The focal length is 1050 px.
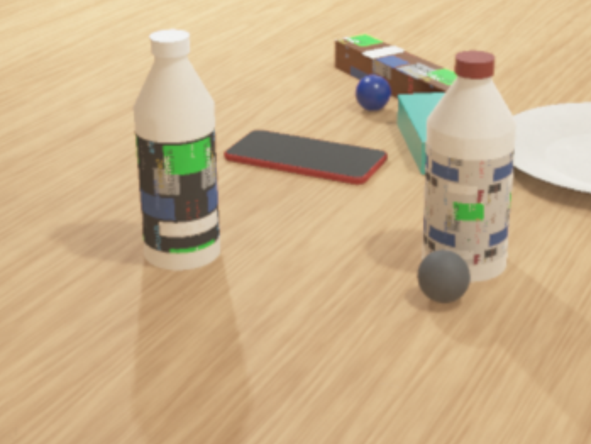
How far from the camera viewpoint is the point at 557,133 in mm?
1079

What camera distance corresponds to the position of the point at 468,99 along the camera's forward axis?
0.779 m

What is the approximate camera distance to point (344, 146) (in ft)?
3.448

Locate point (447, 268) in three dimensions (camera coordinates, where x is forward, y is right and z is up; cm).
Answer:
(78.1, 11.2, -3.4)

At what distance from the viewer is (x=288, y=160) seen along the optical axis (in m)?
1.023

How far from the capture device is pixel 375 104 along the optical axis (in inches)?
44.82

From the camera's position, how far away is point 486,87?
0.780m

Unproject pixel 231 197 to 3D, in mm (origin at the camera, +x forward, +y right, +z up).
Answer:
(969, -60, 23)

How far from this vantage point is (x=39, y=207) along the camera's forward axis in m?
0.954

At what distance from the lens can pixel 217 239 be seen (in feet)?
2.837

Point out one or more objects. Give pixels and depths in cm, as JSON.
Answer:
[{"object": "bottle", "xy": [176, 160], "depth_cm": 80.7}, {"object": "phone", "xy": [307, 156], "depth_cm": 103.0}, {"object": "ball", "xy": [373, 94], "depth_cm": 113.3}]
